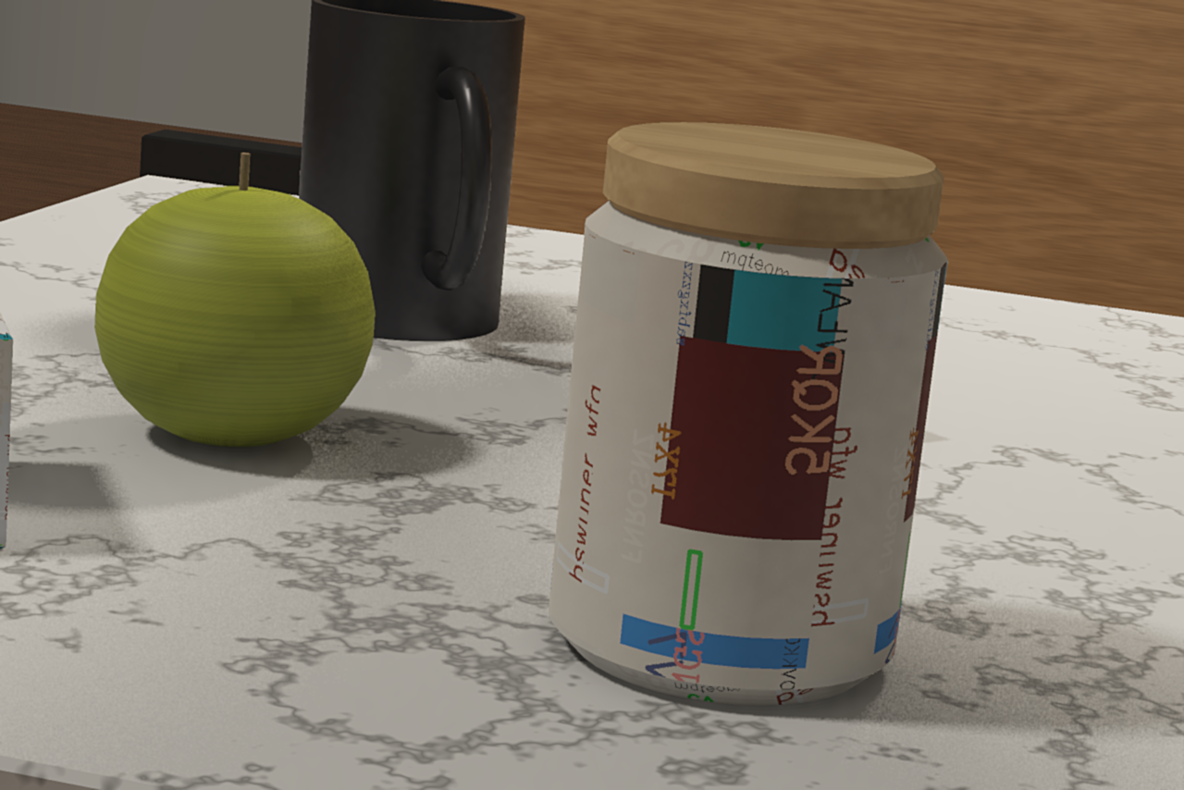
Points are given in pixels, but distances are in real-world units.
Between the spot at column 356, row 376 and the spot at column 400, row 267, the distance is 14.9 cm.
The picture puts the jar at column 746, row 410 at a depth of 48.8 cm.
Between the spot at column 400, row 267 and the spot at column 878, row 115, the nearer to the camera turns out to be the spot at column 400, row 267.
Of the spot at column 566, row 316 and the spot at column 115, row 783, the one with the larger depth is the spot at column 566, row 316.
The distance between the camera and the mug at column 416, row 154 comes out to 79.2 cm.
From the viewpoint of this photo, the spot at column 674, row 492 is 49.6 cm away.
